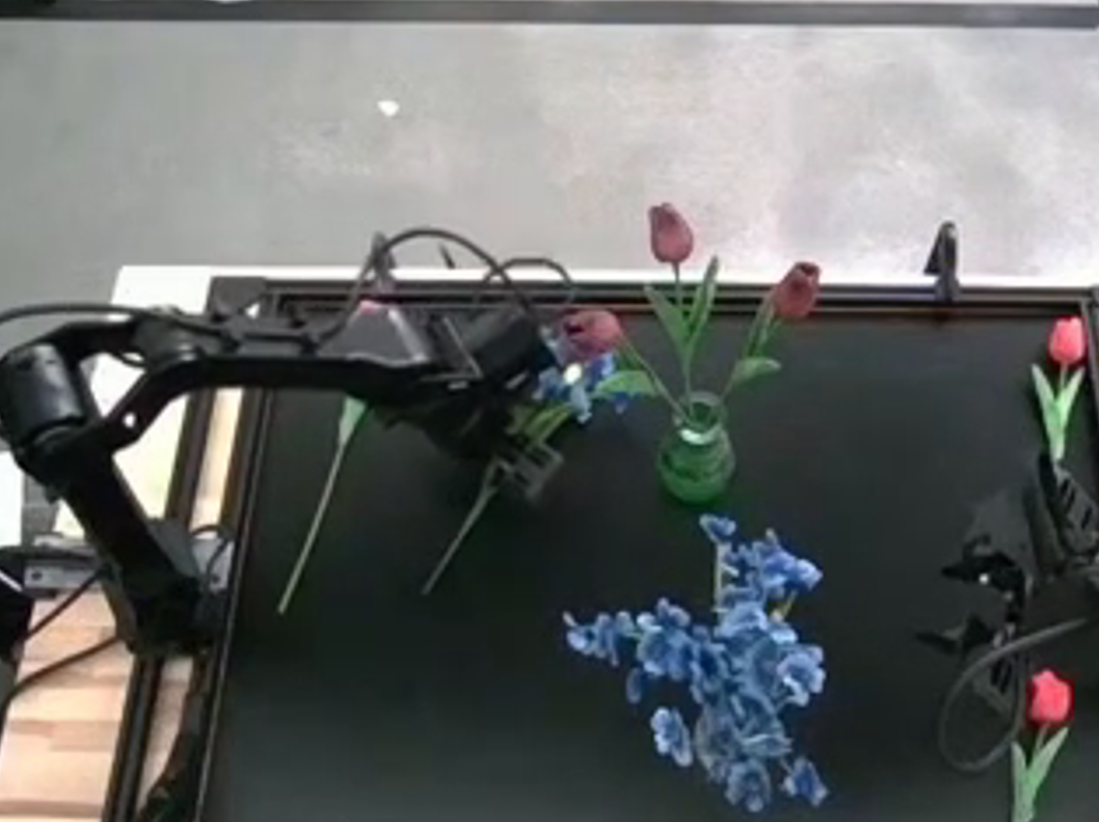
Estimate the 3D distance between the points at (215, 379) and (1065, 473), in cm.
57.6
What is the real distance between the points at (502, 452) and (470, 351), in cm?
13.2
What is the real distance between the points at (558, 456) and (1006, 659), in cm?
45.1
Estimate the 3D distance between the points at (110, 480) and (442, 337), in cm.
26.9
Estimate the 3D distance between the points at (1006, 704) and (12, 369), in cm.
65.2
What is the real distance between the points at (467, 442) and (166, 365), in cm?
31.3
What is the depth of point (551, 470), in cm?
99.0
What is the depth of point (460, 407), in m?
0.935
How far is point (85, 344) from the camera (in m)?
0.738
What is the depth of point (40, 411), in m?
0.688
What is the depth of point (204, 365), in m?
0.722
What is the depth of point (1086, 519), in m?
0.757
